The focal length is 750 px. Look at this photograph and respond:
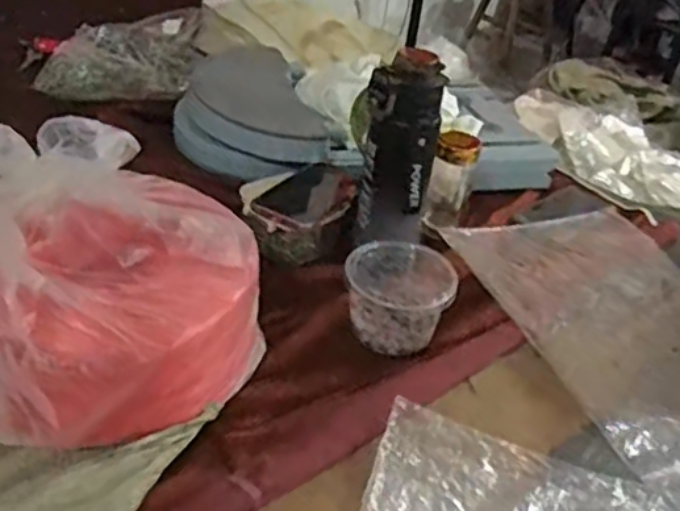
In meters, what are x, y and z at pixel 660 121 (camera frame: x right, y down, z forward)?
(0.992, -0.413, 2.327)

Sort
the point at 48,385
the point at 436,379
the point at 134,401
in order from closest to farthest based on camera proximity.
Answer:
the point at 48,385 → the point at 134,401 → the point at 436,379

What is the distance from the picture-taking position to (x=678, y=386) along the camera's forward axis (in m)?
0.764

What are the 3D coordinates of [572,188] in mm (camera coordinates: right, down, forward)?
(329, -94, 1061)

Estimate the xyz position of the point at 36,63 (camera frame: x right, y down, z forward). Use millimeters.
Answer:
(-499, -314, 1213)

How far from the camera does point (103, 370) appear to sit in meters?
0.551

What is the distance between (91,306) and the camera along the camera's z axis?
614 millimetres

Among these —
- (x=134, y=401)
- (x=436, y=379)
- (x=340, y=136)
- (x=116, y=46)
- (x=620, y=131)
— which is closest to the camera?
(x=134, y=401)

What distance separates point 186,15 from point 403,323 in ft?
2.041

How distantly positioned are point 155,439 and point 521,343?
388 millimetres

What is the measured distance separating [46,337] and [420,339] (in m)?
0.363

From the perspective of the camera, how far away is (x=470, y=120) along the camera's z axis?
41.10 inches

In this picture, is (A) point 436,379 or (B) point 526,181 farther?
(B) point 526,181

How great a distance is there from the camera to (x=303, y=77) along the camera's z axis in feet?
3.593

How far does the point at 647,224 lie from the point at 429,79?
438 mm

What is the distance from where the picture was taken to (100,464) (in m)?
0.594

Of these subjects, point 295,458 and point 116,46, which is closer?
point 295,458

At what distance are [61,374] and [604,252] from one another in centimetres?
66.1

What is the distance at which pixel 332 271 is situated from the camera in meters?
0.869

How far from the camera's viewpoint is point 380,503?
0.604m

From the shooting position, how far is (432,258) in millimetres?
765

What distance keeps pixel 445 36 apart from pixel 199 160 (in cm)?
199.4
